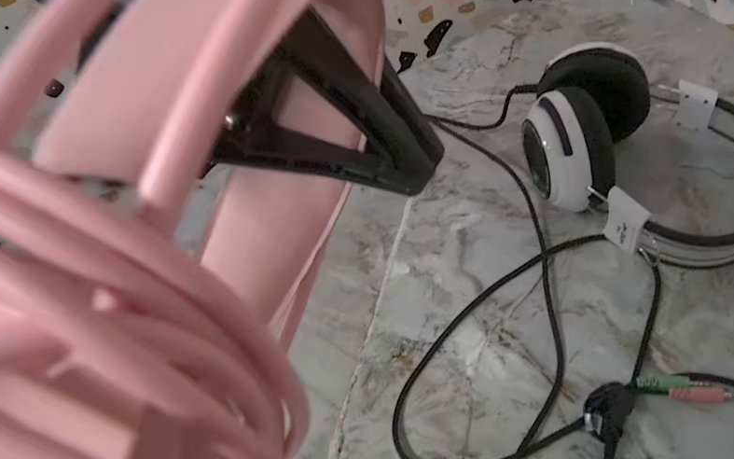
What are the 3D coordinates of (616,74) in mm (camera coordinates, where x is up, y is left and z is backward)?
(126, -216, -507)

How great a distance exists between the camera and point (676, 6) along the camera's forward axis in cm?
68.5

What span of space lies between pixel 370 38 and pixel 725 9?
627mm

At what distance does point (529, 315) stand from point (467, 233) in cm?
10.0

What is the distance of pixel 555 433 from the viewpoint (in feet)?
1.39

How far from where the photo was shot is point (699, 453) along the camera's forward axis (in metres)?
0.39

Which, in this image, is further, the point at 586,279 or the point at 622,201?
the point at 586,279

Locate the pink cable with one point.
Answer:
[74, 291]

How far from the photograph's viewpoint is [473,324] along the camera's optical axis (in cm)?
50.2

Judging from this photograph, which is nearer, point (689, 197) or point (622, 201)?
point (622, 201)

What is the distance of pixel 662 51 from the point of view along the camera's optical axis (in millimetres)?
633

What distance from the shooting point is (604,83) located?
20.20 inches

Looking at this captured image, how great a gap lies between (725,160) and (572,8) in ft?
1.00

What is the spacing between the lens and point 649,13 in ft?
2.25

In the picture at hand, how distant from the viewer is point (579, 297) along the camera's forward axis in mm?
483

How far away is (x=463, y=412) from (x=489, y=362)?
0.04 metres

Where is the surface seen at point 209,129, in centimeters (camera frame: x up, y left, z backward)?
(1.5, 2.3, -9.7)

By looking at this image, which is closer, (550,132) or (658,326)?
(658,326)
